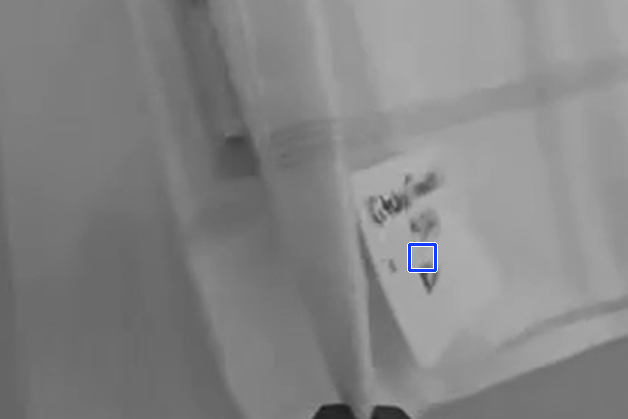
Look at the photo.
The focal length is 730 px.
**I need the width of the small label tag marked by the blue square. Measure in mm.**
Approximately 25mm

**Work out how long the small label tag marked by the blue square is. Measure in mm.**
Approximately 42mm

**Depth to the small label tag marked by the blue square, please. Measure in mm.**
Approximately 159mm

